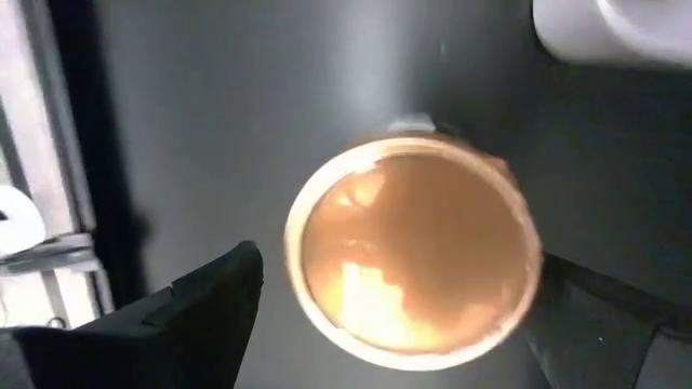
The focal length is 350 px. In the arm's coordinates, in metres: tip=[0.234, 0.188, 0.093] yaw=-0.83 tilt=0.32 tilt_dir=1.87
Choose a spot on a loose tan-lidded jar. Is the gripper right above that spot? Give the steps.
Loose tan-lidded jar: pixel (412, 246)
Where the gripper would land: (381, 258)
Gap right in the image ≈ 0.012 m
Gap up in the image ≈ 0.015 m
Image right, in the arm's axes = (cos(yaw), sin(yaw)) = (cos(-0.83), sin(-0.83)) = (0.675, -0.738)
Image up, in the arm's axes = (-sin(yaw), cos(yaw)) = (0.738, 0.675)
Move = gap right × image right + gap up × image up = 0.012 × (0.675, -0.738) + 0.015 × (0.738, 0.675) = (0.019, 0.001) m
New position = tip + move = (0.234, 0.188) + (0.019, 0.001) = (0.253, 0.189) m
Length of the move = √(0.019² + 0.001²) = 0.019 m
Lined up (within 0.02 m)? 0.019 < 0.02, so yes
